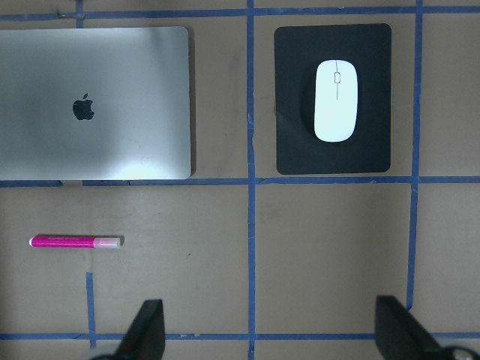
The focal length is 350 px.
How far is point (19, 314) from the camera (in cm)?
53.9
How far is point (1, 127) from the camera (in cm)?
50.4
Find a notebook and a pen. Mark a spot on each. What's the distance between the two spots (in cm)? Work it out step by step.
Notebook: pixel (135, 104), depth ≈ 50.0 cm
Pen: pixel (75, 242), depth ≈ 51.5 cm
Offset in the image plane ≈ 22.1 cm
Depth offset = 51.5 - 50.0 = 1.5 cm
Total distance = √(offset in the image plane² + depth offset²) = √(22.1² + 1.5²) = 22.2 cm
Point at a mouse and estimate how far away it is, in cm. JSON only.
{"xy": [337, 100], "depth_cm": 48.0}
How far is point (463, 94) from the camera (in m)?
0.498
